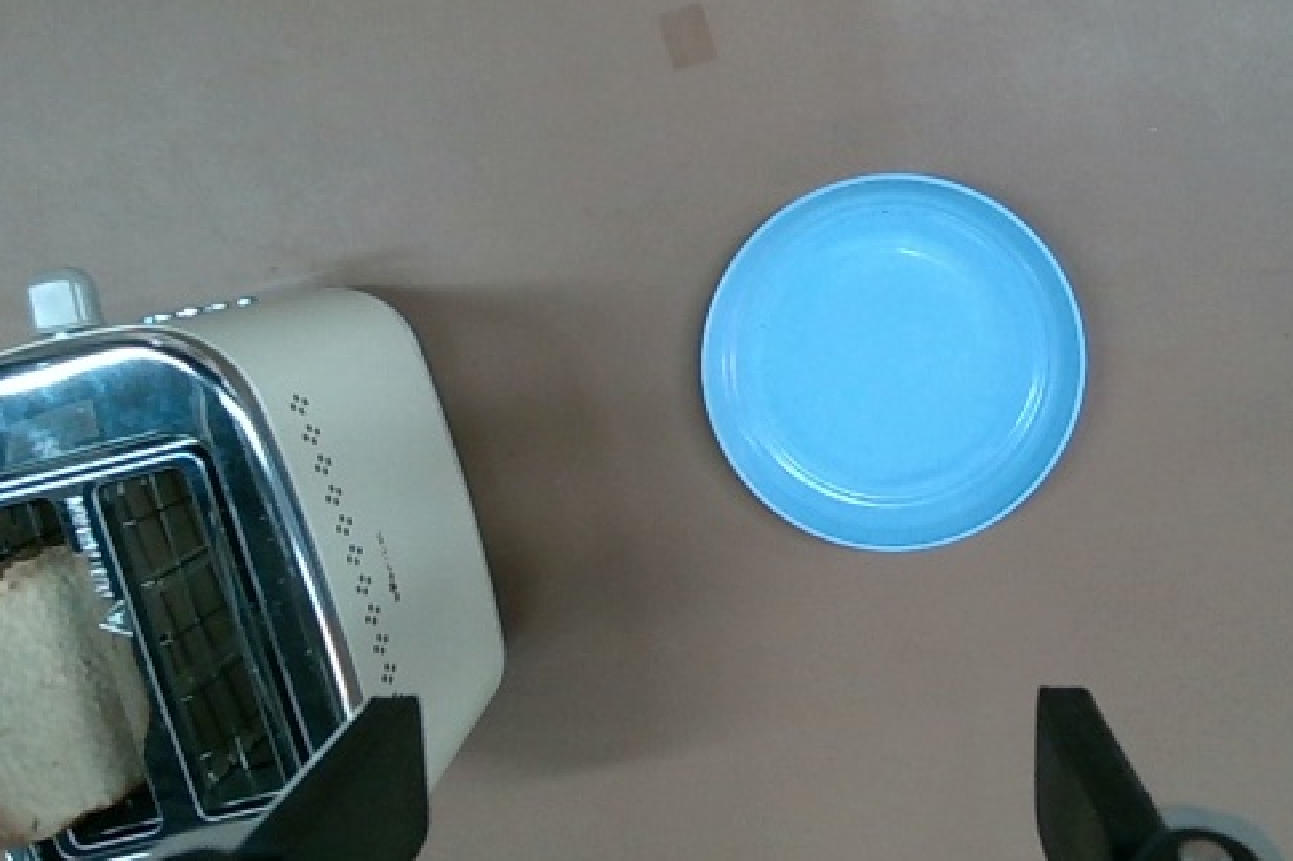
Mirror this picture across its horizontal midline: is the blue plate at <891, 353> now left or right of centre?
Right
Suppose the image is cut in two down the middle and only the left piece is saved. Is the toaster in the saved piece?
Yes
